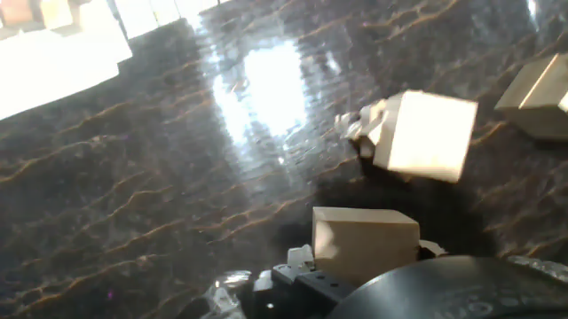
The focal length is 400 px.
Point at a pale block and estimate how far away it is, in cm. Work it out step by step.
Position in the image: (533, 102)
Opposite edges: (531, 63), (531, 135)
Span in pixels = 135 − 63 = 72 px
Actual span ≈ 7.9 cm
Distance = focal length × actual span ÷ span in pixels = 400 × 7.9 ÷ 72 = 43.9 cm
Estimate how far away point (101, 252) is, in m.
0.48
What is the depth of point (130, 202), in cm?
47.6
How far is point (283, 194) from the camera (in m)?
0.47
